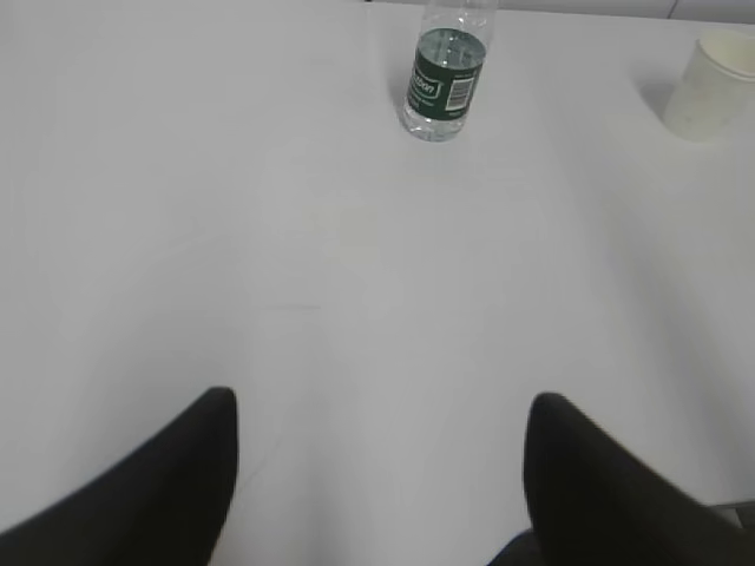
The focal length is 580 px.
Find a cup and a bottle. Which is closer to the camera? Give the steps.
Cup: at (711, 84), depth ≈ 53.0 cm
Bottle: at (447, 74), depth ≈ 47.4 cm
Depths: 47.4 < 53.0
Closer to the camera: bottle
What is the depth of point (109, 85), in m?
0.53
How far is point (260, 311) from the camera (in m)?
0.40
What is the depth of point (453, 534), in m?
0.32
